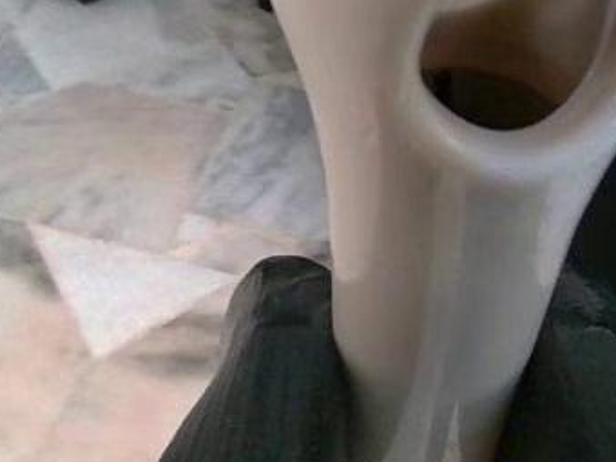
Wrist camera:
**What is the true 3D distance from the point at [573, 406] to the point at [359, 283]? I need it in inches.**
0.9 in

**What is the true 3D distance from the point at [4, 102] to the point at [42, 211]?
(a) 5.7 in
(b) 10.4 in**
(b) 10.4 in

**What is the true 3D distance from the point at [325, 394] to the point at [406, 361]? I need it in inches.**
0.3 in

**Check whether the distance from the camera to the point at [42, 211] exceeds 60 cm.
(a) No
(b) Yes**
(b) Yes

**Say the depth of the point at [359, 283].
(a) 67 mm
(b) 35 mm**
(a) 67 mm

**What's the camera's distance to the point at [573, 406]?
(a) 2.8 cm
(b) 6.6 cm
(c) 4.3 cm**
(b) 6.6 cm

